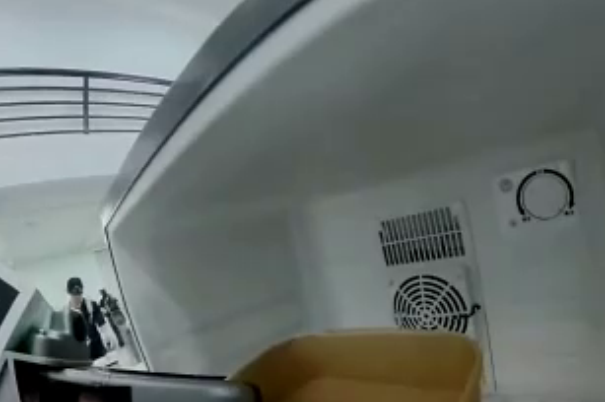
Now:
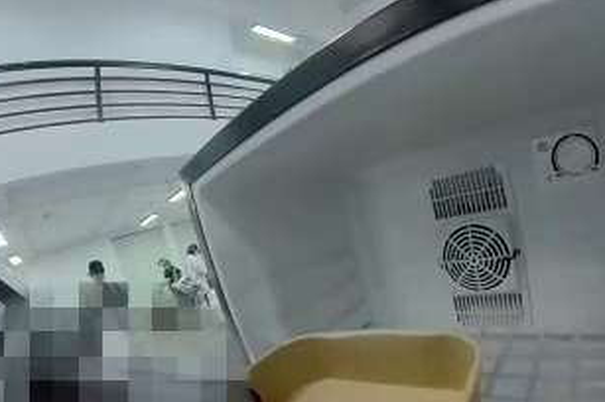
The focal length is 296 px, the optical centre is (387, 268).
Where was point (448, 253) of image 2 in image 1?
[398, 305]
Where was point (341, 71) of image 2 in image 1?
[194, 106]
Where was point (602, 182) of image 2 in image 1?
[576, 227]
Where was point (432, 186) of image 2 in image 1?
[381, 227]
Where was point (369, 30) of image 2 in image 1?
[218, 47]
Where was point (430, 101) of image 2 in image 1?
[342, 135]
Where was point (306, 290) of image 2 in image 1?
[239, 341]
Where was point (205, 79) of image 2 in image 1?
hidden
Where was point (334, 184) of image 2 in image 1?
[279, 220]
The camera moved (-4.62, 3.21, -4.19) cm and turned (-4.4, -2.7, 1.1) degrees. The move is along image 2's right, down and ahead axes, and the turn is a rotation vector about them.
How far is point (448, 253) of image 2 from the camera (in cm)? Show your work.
Same point in image 1: (398, 305)
Lens distortion: small
Corrected for the turn = (398, 305) rotated by (4.4, 2.7, -1.1) degrees = (412, 282)
Parallax in x = 412 - 448 = -36 px
Pixels from centre = 412 - 387 = 25 px
Depth = (focal length * move right - pixels from centre * move ahead) / parallax = (296 * (-4.62) - 25 * (-4.19)) / (-36) = (-1367.52 - (-104.75)) / (-36) = -1262.77 / (-36) = 35.1 cm
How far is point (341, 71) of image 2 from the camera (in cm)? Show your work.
Same point in image 1: (194, 106)
Lens distortion: too large to triangulate
Estimated depth ≈ 13.2 cm
